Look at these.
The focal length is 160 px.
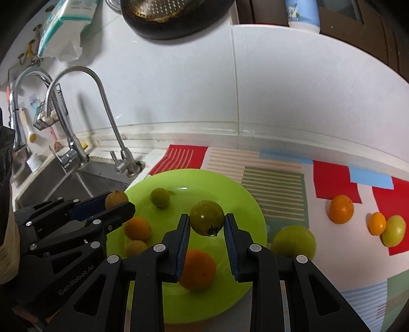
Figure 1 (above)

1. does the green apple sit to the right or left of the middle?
Right.
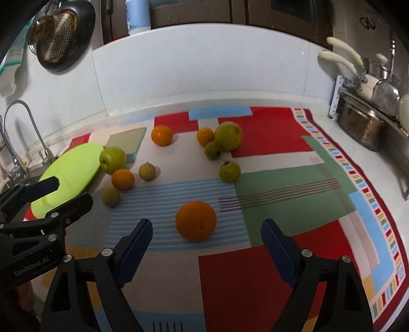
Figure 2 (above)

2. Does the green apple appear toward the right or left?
Left.
